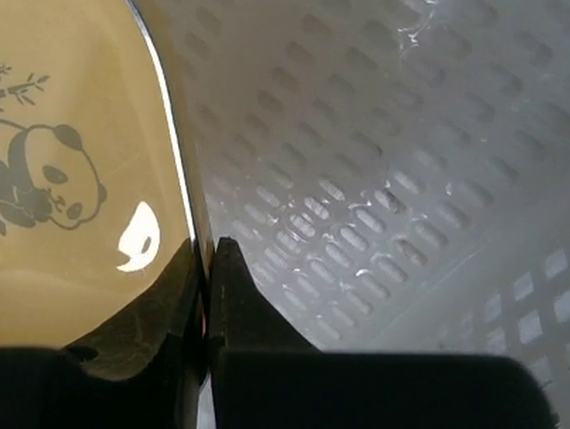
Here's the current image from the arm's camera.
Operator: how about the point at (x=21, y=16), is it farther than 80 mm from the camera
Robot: yep
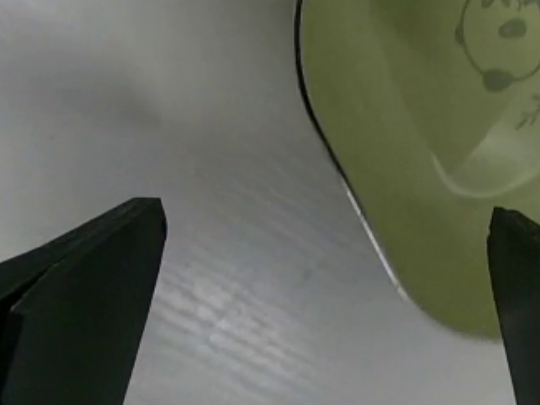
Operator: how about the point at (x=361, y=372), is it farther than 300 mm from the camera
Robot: nope
